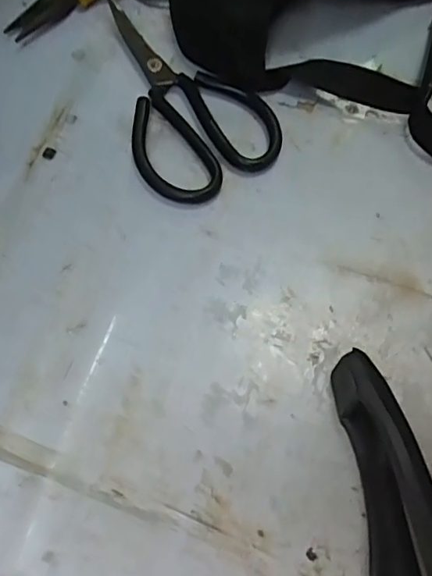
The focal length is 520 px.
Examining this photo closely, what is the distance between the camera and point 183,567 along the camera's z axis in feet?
0.929

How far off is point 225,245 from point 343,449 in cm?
14.8

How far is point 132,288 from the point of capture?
1.107ft

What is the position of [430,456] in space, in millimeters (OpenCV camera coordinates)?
(124, 98, 305)

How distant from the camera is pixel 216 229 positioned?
35.4 centimetres

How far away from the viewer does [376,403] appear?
274mm

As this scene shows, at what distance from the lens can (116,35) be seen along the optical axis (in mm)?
413

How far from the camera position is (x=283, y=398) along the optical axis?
31.5 centimetres

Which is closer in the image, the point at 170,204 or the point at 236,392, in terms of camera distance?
the point at 236,392

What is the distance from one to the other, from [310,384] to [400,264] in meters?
0.101

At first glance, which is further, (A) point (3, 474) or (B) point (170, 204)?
(B) point (170, 204)

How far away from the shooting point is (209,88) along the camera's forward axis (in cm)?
39.2

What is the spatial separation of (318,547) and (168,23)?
0.389 metres

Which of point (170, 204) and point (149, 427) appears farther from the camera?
point (170, 204)

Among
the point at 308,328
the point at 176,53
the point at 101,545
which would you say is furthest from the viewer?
the point at 176,53

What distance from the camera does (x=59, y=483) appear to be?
296 millimetres

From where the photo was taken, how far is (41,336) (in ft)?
1.070

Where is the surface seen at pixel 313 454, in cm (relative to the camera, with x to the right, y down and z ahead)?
(5.7, 9.7, 30.5)

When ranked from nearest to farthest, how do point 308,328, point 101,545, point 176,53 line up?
point 101,545 → point 308,328 → point 176,53

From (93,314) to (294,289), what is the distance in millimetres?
132

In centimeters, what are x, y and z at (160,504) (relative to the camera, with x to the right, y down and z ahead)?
(-3.2, 12.3, 29.4)

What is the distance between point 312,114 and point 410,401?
0.709 ft

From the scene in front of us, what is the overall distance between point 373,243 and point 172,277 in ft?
0.451
